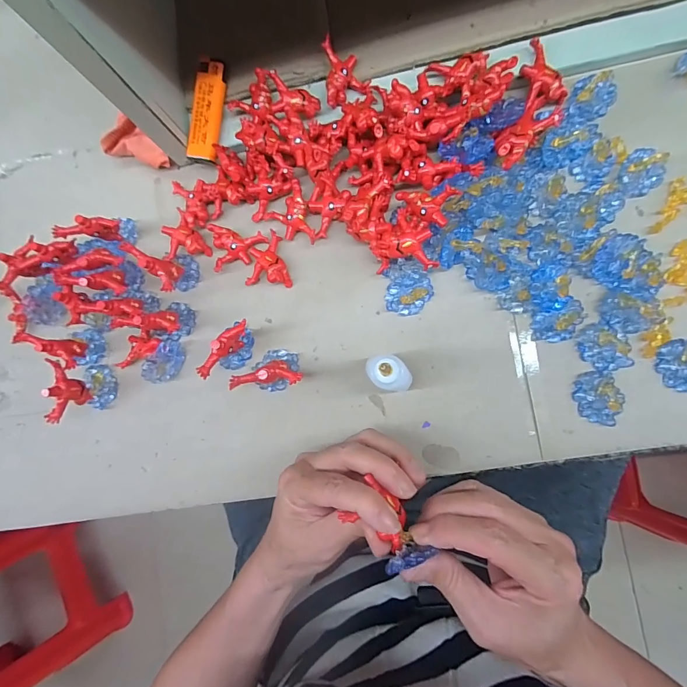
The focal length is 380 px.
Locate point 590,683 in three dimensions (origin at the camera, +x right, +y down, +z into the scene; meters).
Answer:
(0.143, 0.197, 0.220)

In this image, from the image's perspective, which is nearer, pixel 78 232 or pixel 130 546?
pixel 78 232

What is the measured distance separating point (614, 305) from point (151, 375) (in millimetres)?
354

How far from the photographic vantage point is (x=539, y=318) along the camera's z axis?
285mm

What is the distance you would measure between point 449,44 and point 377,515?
344mm

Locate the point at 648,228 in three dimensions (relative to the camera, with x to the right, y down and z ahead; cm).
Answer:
(22.5, -8.5, 28.2)

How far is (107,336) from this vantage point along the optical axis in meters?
0.340

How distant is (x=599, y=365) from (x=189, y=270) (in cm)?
33.2

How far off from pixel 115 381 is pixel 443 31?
39.3 centimetres

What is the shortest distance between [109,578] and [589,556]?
1.161 meters

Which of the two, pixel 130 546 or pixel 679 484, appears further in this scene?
pixel 130 546

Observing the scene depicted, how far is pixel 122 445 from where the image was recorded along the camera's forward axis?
32.9 centimetres

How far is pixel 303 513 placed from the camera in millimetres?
237

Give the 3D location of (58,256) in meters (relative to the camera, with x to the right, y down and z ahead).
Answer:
(-0.237, -0.072, 0.317)

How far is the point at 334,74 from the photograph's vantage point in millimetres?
297

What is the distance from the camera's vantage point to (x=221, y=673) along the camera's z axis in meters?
0.274

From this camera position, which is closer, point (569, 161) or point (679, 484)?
point (569, 161)

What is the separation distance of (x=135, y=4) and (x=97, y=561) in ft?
3.947

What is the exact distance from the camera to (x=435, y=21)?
0.299 m

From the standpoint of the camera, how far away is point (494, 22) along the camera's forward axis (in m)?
0.290

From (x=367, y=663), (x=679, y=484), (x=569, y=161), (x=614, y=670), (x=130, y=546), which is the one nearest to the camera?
(x=614, y=670)

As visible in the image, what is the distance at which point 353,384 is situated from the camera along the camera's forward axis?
304 millimetres

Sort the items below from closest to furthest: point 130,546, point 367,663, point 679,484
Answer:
point 367,663, point 679,484, point 130,546
